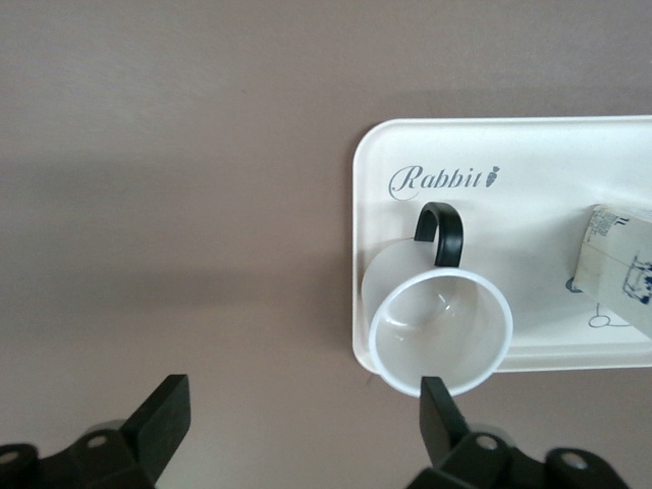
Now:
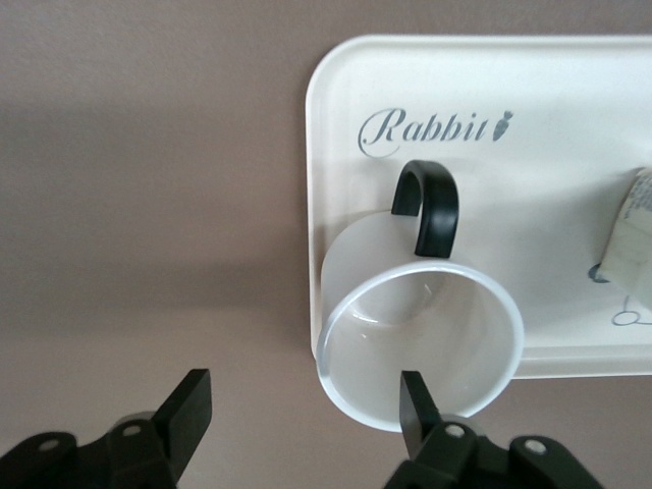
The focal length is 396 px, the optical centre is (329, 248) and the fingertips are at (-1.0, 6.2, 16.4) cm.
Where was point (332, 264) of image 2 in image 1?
[371, 277]
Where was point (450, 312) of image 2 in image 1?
[460, 314]
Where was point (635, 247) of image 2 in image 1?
[595, 262]
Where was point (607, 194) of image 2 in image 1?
[574, 224]
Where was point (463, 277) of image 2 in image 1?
[469, 281]
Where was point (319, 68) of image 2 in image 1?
[363, 140]
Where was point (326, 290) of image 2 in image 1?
[366, 298]
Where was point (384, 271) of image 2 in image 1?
[412, 277]
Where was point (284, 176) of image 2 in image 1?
[335, 215]
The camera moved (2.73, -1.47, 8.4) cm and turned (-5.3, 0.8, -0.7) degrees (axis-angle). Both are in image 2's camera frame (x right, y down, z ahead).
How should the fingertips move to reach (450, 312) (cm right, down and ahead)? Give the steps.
In image 1: (460, 314)
Lens distortion: small
Without the rotation = (460, 314) rotated by (5.3, -0.8, 0.7) degrees = (452, 278)
Disparity in y = 278 - 312 = -34 px
Pixels from centre = 278 - 248 = 30 px
Depth = (focal length * move down - pixels from centre * move ahead) / disparity = (396 * (-1.47) - 30 * 8.4) / (-34) = (-582.12 - 252) / (-34) = -834.12 / (-34) = 24.5 cm
Right of the camera = (x - centre x) * depth / focal length = (450 - 329) * 24.5 / 396 = 7.5 cm
Down from the camera = (y - centre y) * depth / focal length = (312 - 248) * 24.5 / 396 = 4.0 cm
Offset = (right, down, depth) - fingertips = (7.5, 4.0, 24.5) - (-1.0, 6.2, 16.4) = (8.5, -2.2, 8.1) cm
Between the fingers? no
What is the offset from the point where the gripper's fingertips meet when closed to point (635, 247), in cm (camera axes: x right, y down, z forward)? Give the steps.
In image 1: (595, 262)
Lens distortion: small
Without the rotation = (595, 262) rotated by (5.3, -0.8, 0.7) degrees = (587, 229)
Disparity in x = 587 - 635 = -48 px
Pixels from centre = 587 - 329 = 258 px
Depth = (focal length * move right - pixels from centre * move ahead) / disparity = (396 * 2.73 - 258 * 8.4) / (-48) = (1081.08 - 2167.2) / (-48) = -1086.12 / (-48) = 22.6 cm
Right of the camera: about 17.6 cm
Down from the camera: about -0.1 cm
Offset = (right, down, depth) - fingertips = (17.6, -0.1, 22.6) - (-1.0, 6.2, 16.4) = (18.6, -6.3, 6.2) cm
Between the fingers? no
